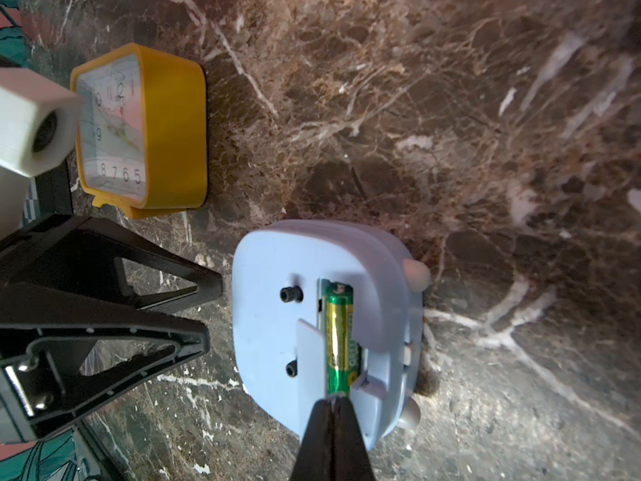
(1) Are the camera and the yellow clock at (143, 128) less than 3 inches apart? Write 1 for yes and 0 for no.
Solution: 0
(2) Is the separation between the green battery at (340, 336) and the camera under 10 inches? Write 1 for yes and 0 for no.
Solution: 1
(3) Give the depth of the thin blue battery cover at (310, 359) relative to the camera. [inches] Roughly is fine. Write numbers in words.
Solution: Five inches.
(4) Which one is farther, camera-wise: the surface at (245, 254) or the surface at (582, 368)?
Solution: The surface at (245, 254).
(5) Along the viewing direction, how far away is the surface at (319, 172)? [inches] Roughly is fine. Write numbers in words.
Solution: Six inches.
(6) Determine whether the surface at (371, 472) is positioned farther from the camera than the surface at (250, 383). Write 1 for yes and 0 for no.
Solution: 0
